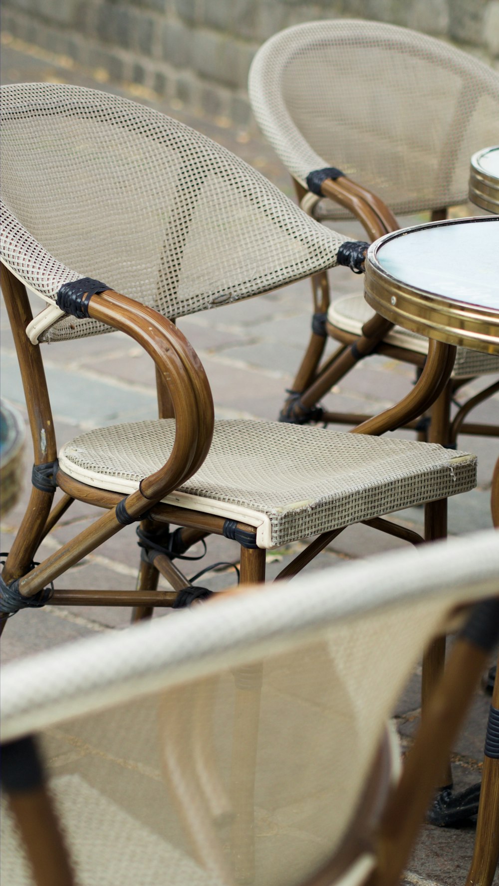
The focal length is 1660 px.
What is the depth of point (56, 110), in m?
2.24
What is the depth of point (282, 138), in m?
2.62
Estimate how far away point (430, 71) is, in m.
2.96
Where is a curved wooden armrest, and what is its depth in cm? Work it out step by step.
Pixel: (176, 382)
Edge pixels: (139, 302), (190, 476)
Apparent span = √((190 − 139)² + (476 − 302)²) = 181 px
Real span ≈ 20.6 cm
Distance from the camera = focal length × real span / apparent span = 1660 × 20.6 / 181 = 188.9 cm
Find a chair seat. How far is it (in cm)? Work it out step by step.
Pixel: (276, 472)
Edge pixels: (59, 458), (474, 483)
Apparent span = √((474 − 59)² + (483 − 458)²) = 416 px
Real span ≈ 50.5 cm
Distance from the camera = focal length × real span / apparent span = 1660 × 50.5 / 416 = 201.5 cm
